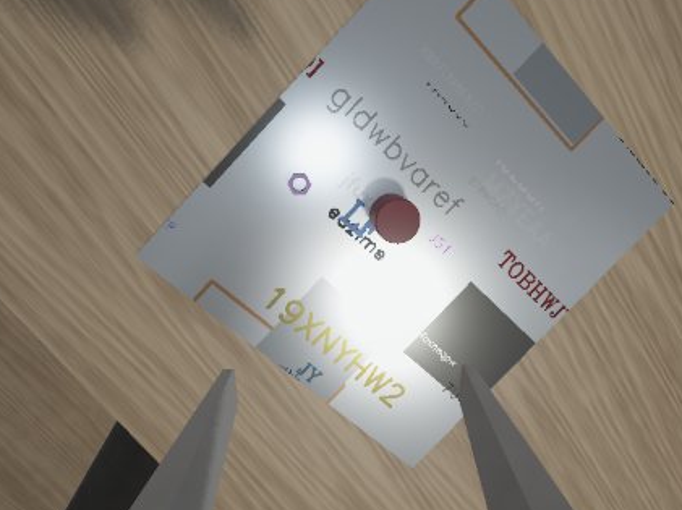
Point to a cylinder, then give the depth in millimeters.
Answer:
(394,219), 363 millimeters

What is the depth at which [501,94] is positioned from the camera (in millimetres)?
375

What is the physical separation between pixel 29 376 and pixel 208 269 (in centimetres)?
105.7

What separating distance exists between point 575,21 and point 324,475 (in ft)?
1.446

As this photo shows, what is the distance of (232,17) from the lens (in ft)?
1.123

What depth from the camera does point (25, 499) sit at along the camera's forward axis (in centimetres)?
127.4

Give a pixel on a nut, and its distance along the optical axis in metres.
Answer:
[298,191], 0.370 metres

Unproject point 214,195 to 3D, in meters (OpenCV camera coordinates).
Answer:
(-0.096, -0.046, 0.372)

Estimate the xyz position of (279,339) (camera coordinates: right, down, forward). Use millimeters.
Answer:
(-51, 70, 409)

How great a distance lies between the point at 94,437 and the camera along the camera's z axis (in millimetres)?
1251

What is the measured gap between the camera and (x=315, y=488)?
1.482 feet

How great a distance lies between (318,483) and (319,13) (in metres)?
0.397

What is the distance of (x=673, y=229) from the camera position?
42.4 cm

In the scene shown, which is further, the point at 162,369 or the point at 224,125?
the point at 162,369

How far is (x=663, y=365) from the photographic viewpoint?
0.460m

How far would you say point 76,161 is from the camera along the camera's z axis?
357 mm

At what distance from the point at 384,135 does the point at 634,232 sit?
24.3cm

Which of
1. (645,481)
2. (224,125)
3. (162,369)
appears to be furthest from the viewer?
(645,481)
